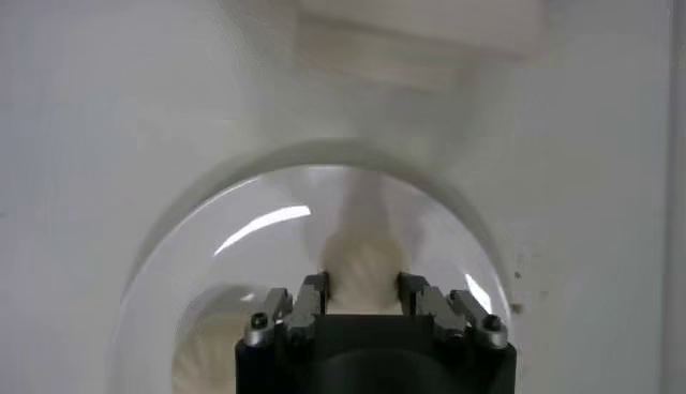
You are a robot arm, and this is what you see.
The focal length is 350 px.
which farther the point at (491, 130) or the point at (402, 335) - The point at (491, 130).
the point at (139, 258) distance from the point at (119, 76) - 6.2 in.
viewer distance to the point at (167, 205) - 12.0 in.
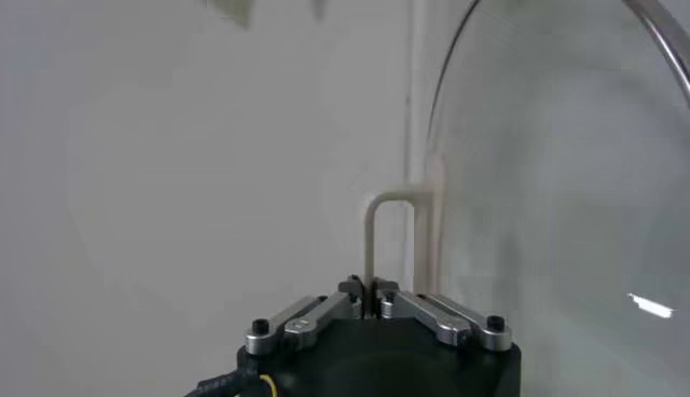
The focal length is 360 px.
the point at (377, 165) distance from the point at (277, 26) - 9.9 in.
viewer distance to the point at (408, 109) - 21.0 in.
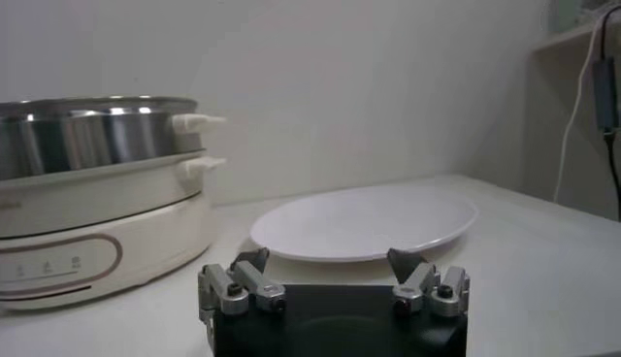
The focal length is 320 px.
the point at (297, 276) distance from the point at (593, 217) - 15.4 in.
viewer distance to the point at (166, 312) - 12.5 in.
